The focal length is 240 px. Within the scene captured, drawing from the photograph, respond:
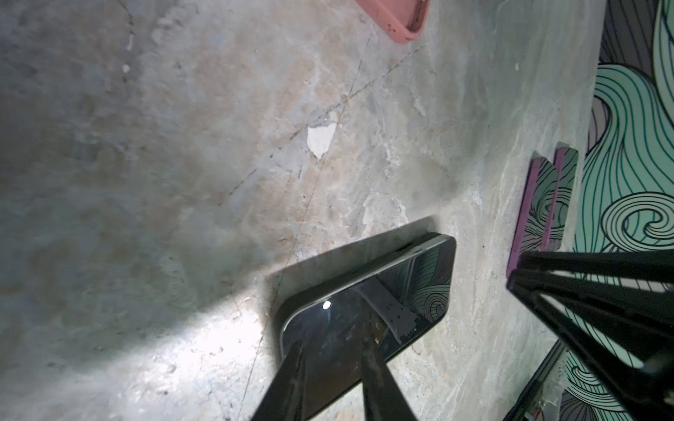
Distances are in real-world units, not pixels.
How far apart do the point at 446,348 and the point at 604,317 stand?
0.447 feet

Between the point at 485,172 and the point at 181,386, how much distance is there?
27.4 centimetres

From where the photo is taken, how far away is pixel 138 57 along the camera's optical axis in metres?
0.083

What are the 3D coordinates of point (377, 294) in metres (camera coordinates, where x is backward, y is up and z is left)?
(-0.152, -0.047, -0.030)

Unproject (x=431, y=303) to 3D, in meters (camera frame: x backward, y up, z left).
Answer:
(-0.188, -0.065, -0.080)

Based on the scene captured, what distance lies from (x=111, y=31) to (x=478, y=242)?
11.38 inches

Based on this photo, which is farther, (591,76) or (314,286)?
(591,76)

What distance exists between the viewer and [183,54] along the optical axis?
3.52 inches

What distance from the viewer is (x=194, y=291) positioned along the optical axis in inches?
4.01

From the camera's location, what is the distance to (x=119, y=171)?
84 mm

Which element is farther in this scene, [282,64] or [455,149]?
[455,149]

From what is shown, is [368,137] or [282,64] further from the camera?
[368,137]

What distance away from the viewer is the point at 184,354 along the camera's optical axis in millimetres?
103

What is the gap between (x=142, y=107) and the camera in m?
0.085

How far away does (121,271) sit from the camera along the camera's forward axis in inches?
3.45

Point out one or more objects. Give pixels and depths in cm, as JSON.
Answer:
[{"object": "screen", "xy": [368, 309], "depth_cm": 15.0}]

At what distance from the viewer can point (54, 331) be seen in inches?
3.14

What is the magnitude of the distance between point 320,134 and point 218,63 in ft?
0.173
